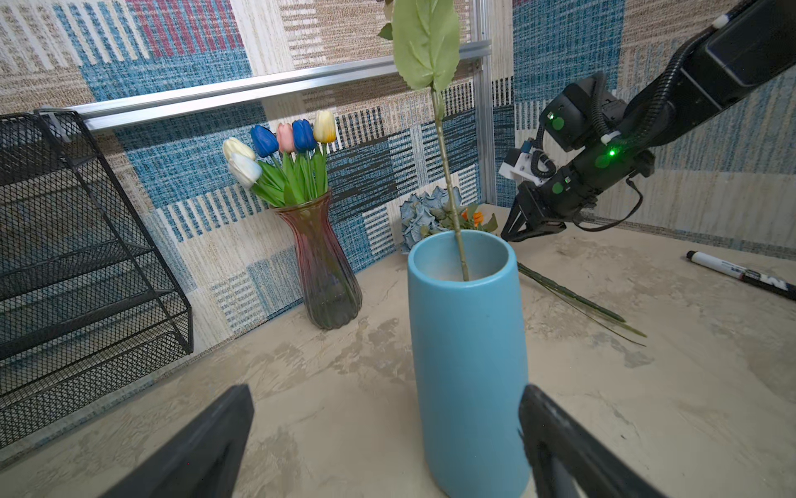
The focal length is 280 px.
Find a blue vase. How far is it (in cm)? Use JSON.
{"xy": [465, 317], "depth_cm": 16.6}
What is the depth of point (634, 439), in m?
0.261
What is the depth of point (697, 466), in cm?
23.7
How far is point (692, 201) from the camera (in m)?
0.515
